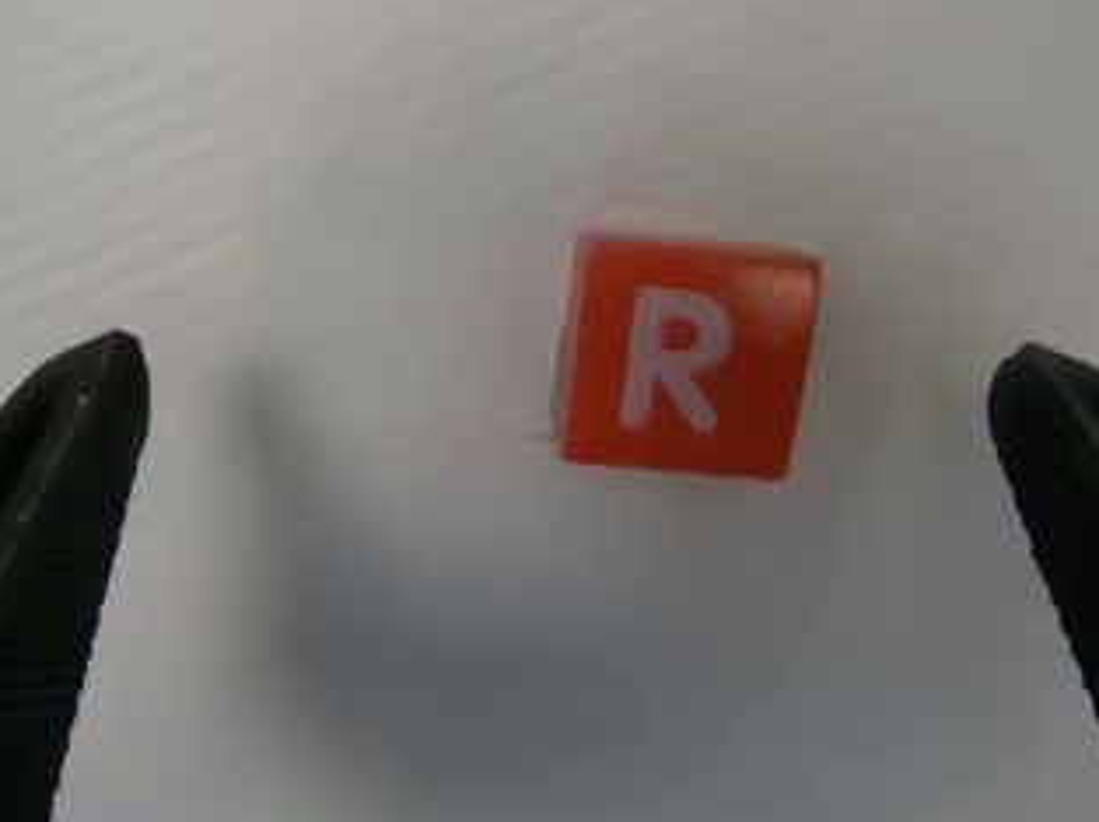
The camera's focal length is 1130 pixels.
Q1. Estimate the block @ (691, 313)'s real width, not how big it looks in the image. Use metres.
A1. 0.030 m

Q2. I want to know how far the block @ (691, 313) is from the camera.
[A] 0.071 m
[B] 0.139 m
A2. [B]

